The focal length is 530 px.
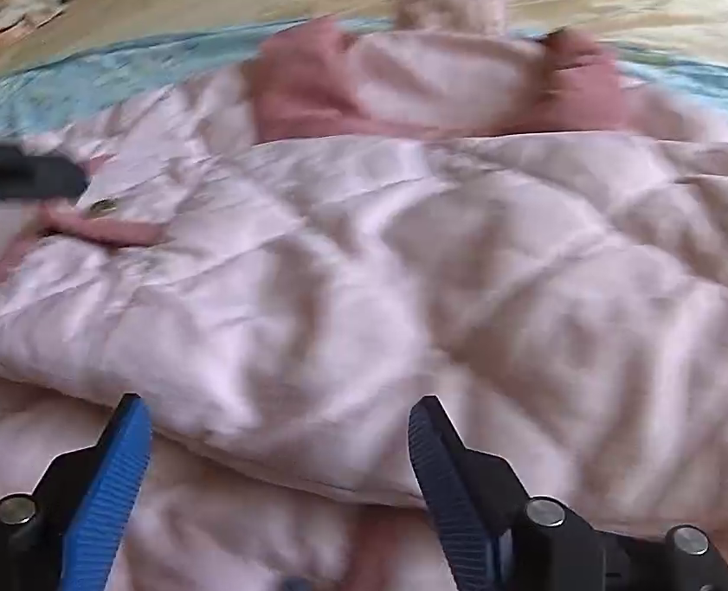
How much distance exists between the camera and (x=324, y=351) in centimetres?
16.0

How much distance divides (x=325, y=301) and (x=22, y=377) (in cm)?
12.1

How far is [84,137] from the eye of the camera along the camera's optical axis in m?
0.32

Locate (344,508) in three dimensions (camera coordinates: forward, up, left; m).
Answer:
(0.153, -0.065, 0.004)

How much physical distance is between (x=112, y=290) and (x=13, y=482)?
8.6 cm

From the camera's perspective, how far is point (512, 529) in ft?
0.25

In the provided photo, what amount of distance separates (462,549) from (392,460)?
0.06 metres

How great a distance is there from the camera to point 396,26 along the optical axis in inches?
13.85

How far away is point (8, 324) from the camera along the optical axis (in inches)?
6.78

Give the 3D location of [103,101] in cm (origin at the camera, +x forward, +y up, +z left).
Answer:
(41.2, 17.5, 22.9)

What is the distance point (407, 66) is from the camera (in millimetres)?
317

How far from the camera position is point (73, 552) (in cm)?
6.4

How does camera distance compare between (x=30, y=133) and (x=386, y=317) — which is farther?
(x=30, y=133)

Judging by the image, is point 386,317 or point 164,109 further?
point 164,109

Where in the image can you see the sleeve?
(415, 304)

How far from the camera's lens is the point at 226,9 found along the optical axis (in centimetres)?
52.6

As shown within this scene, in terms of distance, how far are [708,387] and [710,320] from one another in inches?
0.97

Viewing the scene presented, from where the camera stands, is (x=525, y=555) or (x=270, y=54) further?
(x=270, y=54)
